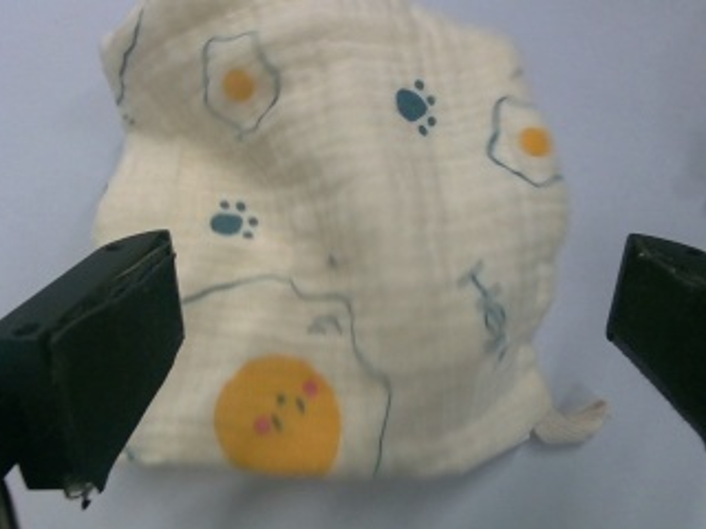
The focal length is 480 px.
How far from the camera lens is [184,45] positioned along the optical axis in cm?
15.3

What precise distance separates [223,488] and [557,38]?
241 millimetres

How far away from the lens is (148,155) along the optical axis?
172mm

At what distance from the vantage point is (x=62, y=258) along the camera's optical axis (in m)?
0.179

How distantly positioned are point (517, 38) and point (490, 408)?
17.4 centimetres

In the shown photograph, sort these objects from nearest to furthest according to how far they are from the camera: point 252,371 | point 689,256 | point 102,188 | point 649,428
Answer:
point 689,256 → point 252,371 → point 649,428 → point 102,188

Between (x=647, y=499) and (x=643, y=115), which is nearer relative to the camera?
(x=647, y=499)

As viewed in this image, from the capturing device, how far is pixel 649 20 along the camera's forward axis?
0.236 m

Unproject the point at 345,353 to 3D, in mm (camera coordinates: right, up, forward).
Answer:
(-2, -27, 144)

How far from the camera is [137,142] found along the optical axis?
17.5 centimetres

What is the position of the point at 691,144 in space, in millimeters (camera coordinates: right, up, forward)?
(153, 54, 211)

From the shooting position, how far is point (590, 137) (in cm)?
20.9

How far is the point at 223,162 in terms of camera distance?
165mm

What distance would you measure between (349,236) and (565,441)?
0.103 m

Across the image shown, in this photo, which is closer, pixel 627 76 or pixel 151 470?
pixel 151 470

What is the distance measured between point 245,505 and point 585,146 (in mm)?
195

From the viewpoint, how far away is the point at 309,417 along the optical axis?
0.463 ft

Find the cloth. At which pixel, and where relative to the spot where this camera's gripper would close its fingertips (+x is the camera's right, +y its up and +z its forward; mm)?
[338,254], offset (-12, -2, 38)
